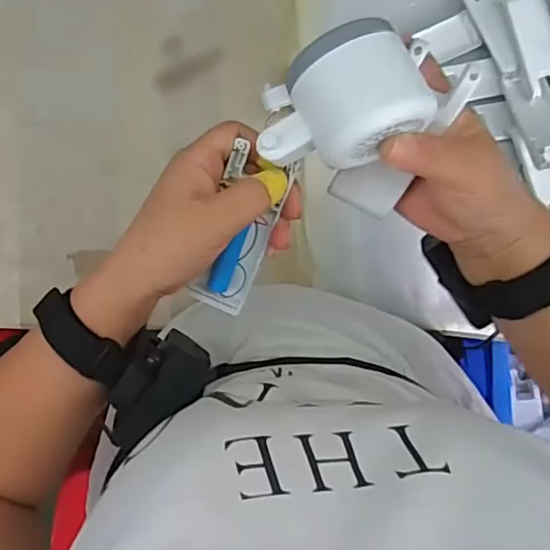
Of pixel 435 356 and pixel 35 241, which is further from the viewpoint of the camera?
pixel 35 241

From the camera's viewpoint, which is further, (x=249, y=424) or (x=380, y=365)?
(x=380, y=365)

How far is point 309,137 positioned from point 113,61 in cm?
39.2

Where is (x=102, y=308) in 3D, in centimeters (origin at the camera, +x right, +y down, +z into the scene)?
(-9.7, 1.8, 30.4)

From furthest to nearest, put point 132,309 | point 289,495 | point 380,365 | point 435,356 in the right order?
point 435,356 → point 380,365 → point 132,309 → point 289,495

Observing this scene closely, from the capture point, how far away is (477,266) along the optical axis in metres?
0.37

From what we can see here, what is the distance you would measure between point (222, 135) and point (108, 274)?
4.04 inches

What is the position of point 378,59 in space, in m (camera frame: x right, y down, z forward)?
(0.046, -0.100, 0.261)

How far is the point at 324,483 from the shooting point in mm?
243

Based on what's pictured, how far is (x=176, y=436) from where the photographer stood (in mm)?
260

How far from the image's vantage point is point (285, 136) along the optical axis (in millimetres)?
287

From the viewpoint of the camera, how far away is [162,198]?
303 mm

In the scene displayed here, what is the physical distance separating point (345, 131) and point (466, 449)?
0.15 meters

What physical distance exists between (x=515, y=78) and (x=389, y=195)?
0.993 ft

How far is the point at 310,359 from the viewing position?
409 millimetres

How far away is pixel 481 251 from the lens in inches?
14.07

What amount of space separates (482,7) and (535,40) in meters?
0.06

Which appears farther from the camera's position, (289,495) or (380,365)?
(380,365)

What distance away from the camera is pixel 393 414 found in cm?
27.7

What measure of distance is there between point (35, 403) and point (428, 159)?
0.25 m

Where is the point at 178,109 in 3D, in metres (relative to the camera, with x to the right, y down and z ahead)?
(-0.105, -0.180, 0.582)

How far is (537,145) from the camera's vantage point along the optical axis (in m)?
0.55

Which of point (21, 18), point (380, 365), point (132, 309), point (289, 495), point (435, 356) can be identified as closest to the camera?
point (289, 495)
